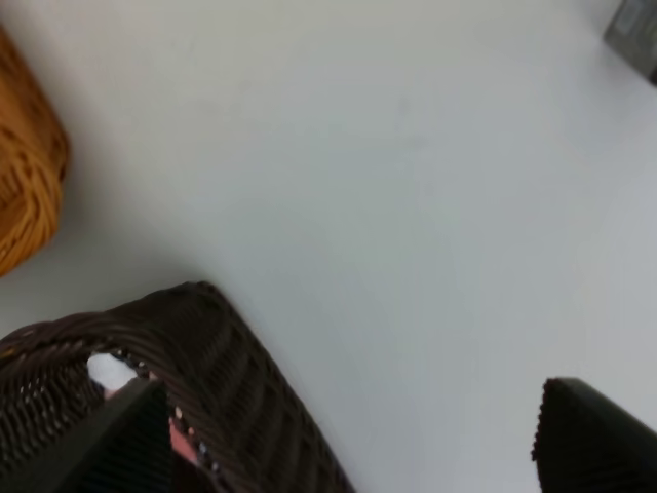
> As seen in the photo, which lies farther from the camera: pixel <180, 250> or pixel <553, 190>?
Pixel <180, 250>.
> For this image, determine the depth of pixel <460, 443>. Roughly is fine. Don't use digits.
Thirty-seven centimetres.
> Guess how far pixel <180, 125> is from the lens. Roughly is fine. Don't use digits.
Thirty-two centimetres.
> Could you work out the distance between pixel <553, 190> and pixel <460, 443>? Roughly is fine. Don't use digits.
Sixteen centimetres.
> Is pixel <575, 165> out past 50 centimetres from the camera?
No.
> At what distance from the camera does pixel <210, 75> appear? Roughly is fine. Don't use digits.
Thirty-one centimetres.
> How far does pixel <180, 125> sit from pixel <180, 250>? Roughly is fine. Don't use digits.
Seven centimetres.
